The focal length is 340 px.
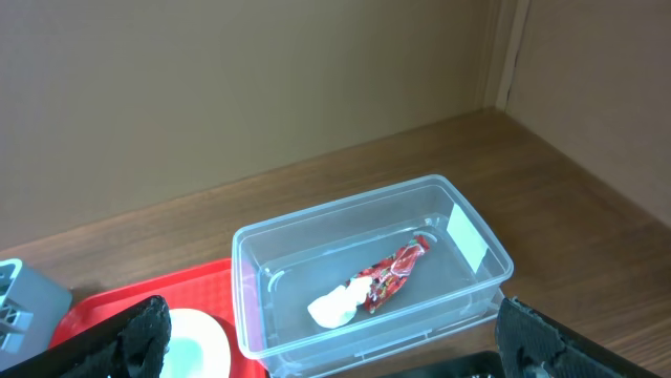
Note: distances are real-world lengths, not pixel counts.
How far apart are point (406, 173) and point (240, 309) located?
409 millimetres

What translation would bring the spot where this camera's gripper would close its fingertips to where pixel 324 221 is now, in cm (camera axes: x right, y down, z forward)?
(-1.1, 1.4, 40.1)

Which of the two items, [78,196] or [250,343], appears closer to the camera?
[250,343]

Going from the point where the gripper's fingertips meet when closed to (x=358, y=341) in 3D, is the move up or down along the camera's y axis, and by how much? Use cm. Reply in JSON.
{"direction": "down", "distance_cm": 14.2}

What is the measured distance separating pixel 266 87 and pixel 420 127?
358 millimetres

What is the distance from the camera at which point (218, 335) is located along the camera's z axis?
44.6 centimetres

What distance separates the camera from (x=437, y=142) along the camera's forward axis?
0.72 meters

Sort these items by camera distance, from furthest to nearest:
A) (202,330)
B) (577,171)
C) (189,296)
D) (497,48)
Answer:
(497,48), (577,171), (189,296), (202,330)

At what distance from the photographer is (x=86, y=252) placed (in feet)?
2.03

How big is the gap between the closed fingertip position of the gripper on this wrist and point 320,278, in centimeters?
42.7

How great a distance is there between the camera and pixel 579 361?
0.210 ft

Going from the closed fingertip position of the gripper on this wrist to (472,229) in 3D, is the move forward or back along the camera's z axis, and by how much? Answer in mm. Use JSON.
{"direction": "forward", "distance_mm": 347}

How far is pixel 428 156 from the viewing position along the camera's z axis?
2.269 feet

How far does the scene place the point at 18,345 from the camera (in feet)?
1.46

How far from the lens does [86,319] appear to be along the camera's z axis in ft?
1.68

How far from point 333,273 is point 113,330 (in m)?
0.45

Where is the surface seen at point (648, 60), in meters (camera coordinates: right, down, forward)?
(0.447, -0.180, 0.477)

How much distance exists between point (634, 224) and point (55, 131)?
0.93m

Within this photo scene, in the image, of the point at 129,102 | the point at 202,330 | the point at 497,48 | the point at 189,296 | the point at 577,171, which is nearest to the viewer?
the point at 202,330

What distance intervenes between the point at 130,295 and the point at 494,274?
529 mm

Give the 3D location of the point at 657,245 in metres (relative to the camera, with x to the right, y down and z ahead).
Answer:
(0.466, 0.082, 0.483)

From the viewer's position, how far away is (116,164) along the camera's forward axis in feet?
2.03

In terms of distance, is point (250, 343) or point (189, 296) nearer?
point (250, 343)

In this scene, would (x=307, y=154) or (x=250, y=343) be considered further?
(x=307, y=154)

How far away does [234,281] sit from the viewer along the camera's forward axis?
407mm

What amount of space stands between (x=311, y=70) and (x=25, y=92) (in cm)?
44.5

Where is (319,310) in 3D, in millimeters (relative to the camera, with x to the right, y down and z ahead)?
(-17, 158, 438)
